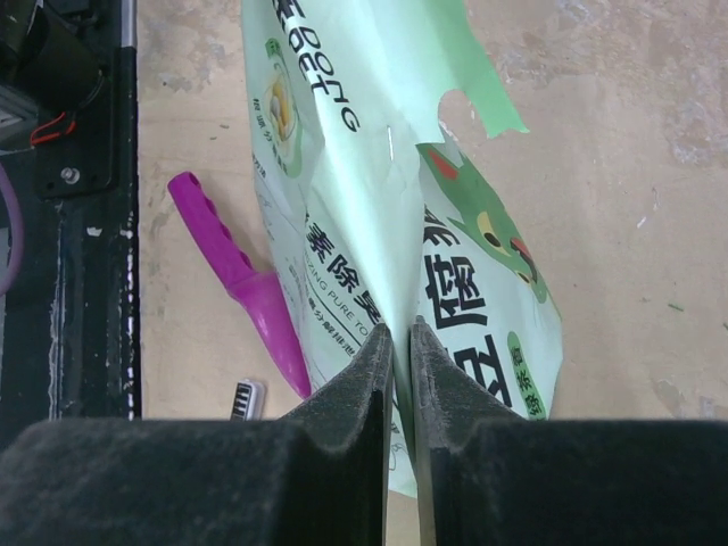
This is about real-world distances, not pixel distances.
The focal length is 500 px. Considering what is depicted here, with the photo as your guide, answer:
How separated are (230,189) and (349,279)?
268 millimetres

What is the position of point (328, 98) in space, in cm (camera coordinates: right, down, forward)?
(-1.0, -5.2, 15.0)

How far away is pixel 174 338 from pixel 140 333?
3.0cm

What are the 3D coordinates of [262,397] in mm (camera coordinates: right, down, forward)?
(-72, 89, 360)

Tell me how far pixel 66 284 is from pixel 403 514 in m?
0.315

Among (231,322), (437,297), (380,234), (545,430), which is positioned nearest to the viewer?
(545,430)

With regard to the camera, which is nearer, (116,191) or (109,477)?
(109,477)

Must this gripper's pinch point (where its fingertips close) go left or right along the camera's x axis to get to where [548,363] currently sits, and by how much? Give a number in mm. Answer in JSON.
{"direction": "right", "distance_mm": 65}

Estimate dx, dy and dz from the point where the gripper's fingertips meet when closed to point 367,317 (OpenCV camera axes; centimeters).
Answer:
(-1.0, -0.3, 1.3)

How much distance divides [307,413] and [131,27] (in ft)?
1.583

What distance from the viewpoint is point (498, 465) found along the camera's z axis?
33 millimetres

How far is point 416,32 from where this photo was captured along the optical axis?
172mm

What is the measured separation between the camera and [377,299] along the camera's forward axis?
142mm

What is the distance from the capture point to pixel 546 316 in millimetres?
213

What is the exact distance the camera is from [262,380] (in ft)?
1.193

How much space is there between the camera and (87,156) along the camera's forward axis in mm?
424

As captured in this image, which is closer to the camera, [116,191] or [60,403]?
[60,403]

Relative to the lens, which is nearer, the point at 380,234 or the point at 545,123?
the point at 380,234

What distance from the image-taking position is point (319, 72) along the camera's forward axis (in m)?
0.153

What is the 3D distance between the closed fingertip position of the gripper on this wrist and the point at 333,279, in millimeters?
32

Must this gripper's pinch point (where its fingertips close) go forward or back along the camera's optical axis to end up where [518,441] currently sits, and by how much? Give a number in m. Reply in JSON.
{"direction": "back", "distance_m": 0.117}

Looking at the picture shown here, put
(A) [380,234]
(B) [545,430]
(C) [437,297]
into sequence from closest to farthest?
(B) [545,430] < (A) [380,234] < (C) [437,297]

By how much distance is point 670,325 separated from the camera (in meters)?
0.302

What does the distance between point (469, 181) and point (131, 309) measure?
11.90 inches

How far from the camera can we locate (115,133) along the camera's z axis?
425 mm

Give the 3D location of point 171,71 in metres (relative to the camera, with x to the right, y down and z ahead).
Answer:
(-0.163, -0.172, 0.436)

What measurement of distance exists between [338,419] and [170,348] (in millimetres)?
340
